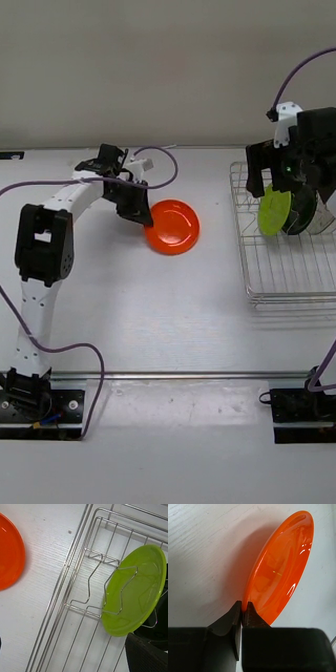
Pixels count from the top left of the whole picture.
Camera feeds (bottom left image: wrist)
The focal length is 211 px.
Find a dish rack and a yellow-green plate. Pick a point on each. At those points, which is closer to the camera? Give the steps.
Dish rack: at (60, 589), depth ≈ 41.2 cm
Yellow-green plate: at (135, 589), depth ≈ 31.6 cm
Compare the depths: 31.6 < 41.2
Closer to the camera: yellow-green plate
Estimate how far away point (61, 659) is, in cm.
41.7
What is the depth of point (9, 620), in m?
0.42
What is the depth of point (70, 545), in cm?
40.9
